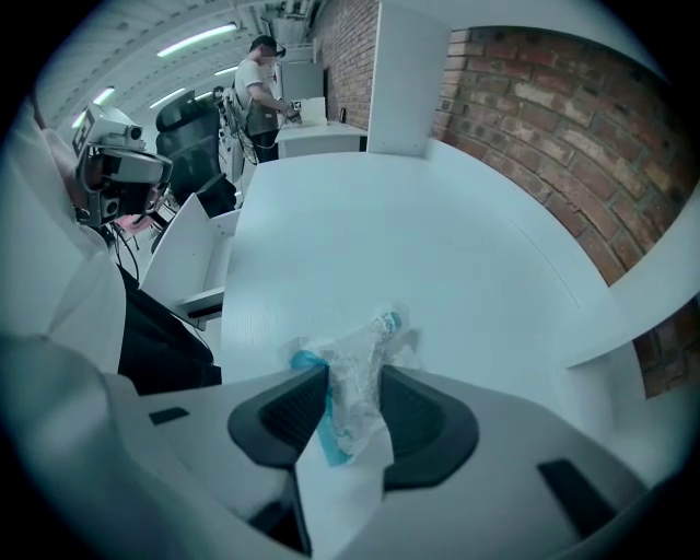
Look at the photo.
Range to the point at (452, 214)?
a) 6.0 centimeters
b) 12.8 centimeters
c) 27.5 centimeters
c
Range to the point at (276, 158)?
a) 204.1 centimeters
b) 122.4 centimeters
b
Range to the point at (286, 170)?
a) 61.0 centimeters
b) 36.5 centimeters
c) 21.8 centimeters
b
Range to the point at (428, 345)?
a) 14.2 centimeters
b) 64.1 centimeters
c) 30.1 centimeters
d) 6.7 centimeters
a
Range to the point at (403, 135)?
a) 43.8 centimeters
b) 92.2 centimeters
a
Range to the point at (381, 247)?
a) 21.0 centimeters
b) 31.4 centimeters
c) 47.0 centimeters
a
